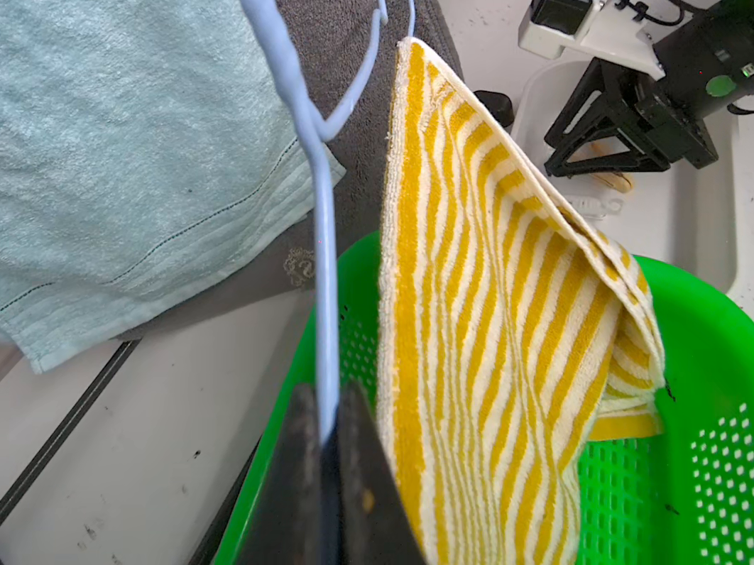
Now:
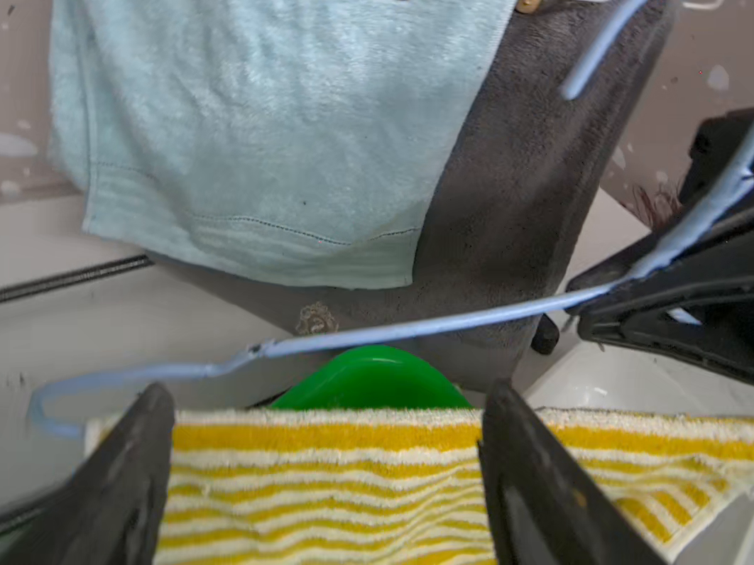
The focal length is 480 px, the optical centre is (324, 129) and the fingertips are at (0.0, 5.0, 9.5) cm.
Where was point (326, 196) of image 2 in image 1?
[201, 170]
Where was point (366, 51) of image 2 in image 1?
[106, 15]
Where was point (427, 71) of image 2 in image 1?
out of view
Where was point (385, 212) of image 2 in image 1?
[257, 139]
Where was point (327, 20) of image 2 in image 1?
[38, 19]
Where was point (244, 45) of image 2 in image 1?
out of view
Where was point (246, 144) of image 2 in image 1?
[87, 189]
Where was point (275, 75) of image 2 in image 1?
[46, 110]
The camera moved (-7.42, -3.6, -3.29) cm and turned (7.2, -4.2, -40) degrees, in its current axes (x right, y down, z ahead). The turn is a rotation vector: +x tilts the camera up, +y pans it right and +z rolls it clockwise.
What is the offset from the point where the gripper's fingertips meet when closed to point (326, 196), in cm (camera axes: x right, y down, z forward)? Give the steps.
Match in image 1: (201, 170)
Lens distortion: small
Corrected for the turn = (201, 170) rotated by (-7.2, 4.2, 40) degrees = (217, 149)
Disparity in x = 217 - 326 = -109 px
Pixels from centre = 217 - 324 = -107 px
Depth = (focal length * move right - pixels from centre * move ahead) / disparity = (480 * (-7.42) - (-107) * (-3.29)) / (-109) = (-3561.6 - 352.03) / (-109) = -3913.63 / (-109) = 35.9 cm
Right of the camera ~ 0.1 cm
Down from the camera ~ 4.7 cm
Offset = (right, down, depth) - fingertips = (0.1, 4.7, 35.9) - (0.0, 5.0, 9.5) = (0.1, -0.3, 26.4) cm
Between the fingers? no
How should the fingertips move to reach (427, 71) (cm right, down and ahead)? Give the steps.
Match in image 1: out of view, so can't triangulate
Estimated depth ~ 30.3 cm
Right of the camera ~ 6.5 cm
Down from the camera ~ -3.5 cm
Offset = (right, down, depth) - fingertips = (6.5, -3.5, 30.3) - (0.0, 5.0, 9.5) = (6.5, -8.5, 20.8) cm
Between the fingers? no
